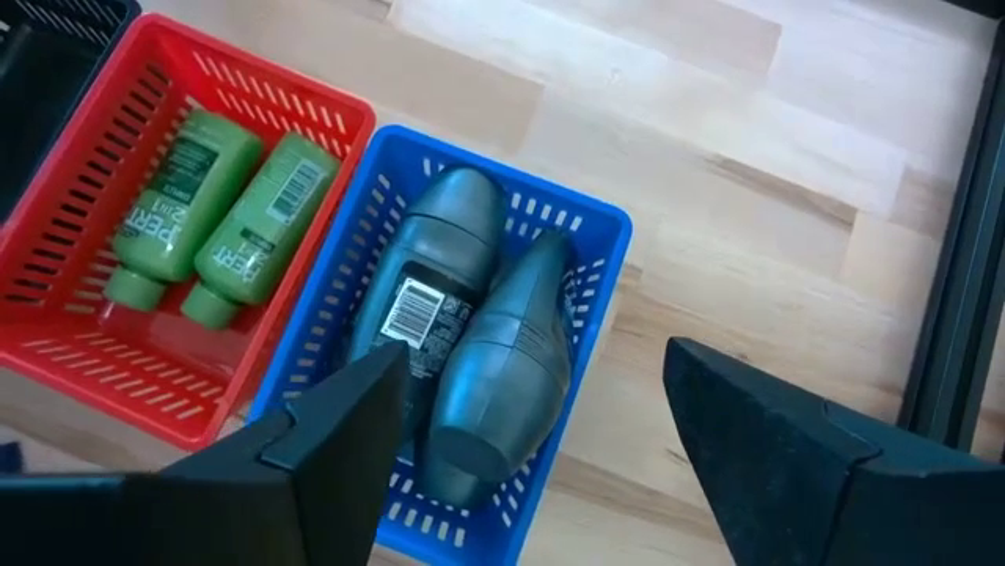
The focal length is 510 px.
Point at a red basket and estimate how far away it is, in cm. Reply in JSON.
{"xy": [95, 337], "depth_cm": 23.1}
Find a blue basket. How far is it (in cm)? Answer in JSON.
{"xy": [608, 236], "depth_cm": 20.9}
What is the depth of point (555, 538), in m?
0.242
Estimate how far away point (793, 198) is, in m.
0.271
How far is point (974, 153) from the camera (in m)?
0.266
